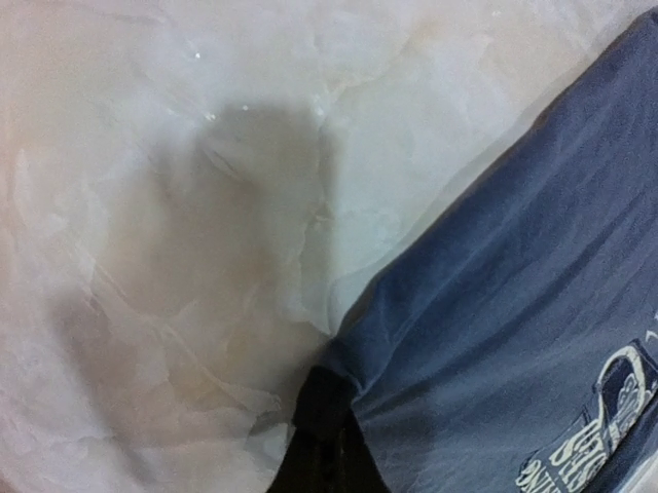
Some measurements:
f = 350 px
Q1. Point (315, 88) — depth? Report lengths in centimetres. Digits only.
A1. 8.5

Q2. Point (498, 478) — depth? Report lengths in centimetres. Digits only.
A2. 13.1

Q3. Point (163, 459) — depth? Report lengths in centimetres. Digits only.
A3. 9.5

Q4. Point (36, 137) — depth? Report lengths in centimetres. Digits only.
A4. 7.0

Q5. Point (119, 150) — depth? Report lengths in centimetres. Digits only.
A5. 7.7

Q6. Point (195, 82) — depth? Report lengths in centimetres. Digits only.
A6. 7.8

